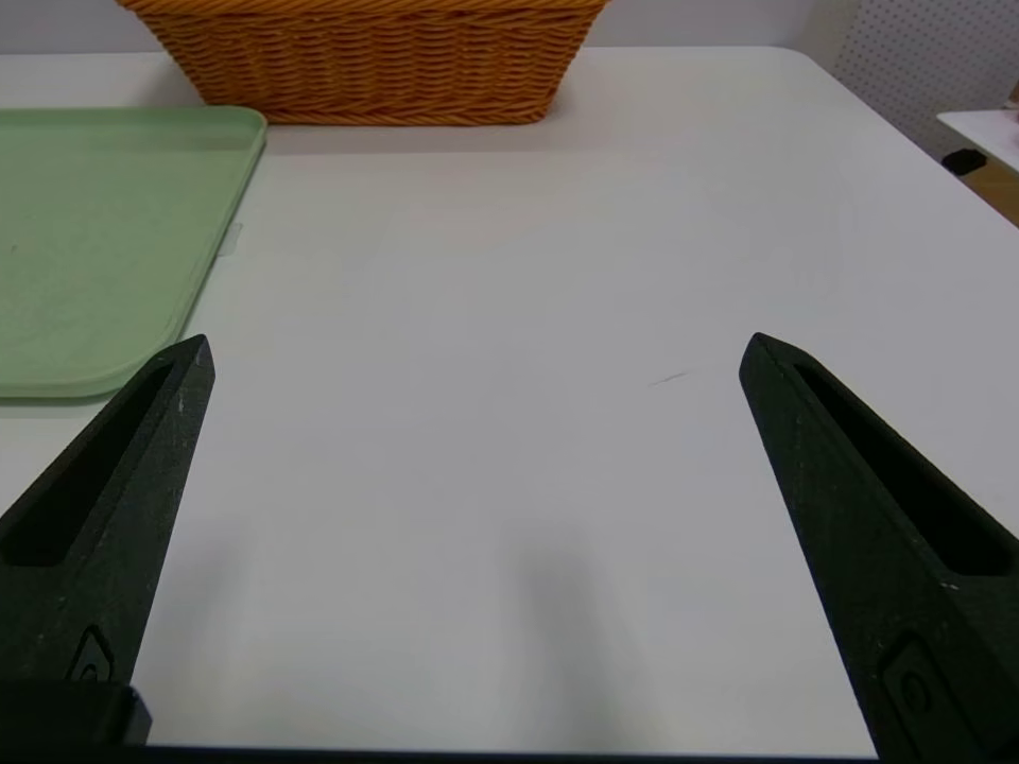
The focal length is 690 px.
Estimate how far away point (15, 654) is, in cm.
6.6
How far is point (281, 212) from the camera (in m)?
0.368
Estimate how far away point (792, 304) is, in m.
0.302
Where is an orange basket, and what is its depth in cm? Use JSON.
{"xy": [327, 62], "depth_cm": 41.2}
